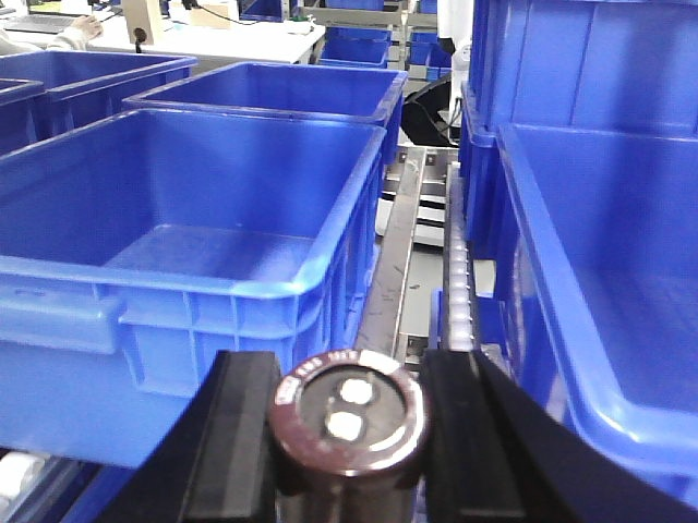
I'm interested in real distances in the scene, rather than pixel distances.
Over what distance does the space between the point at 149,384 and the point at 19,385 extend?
0.287 ft

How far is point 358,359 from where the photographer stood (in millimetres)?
100

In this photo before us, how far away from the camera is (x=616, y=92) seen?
23.04 inches

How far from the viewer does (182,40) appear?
1681 mm

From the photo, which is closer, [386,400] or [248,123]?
[386,400]

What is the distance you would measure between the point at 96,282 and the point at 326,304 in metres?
0.133

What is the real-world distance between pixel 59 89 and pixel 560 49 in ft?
1.951

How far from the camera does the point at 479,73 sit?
31.66 inches

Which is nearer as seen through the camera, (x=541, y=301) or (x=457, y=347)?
(x=541, y=301)

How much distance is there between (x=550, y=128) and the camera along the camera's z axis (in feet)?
2.004

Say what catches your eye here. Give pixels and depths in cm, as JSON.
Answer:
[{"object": "cylindrical capacitor", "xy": [349, 424], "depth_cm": 9.1}]

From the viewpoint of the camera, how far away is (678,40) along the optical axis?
552 millimetres

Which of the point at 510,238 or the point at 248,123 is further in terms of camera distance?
the point at 248,123

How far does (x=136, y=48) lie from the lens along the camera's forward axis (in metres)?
1.533

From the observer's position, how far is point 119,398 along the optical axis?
0.321 meters

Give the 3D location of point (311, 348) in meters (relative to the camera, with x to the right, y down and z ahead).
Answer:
(-0.023, 0.063, 0.332)

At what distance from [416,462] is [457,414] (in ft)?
0.034

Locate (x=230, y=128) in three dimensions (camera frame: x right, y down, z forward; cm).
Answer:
(-14.4, -14.1, 66.4)
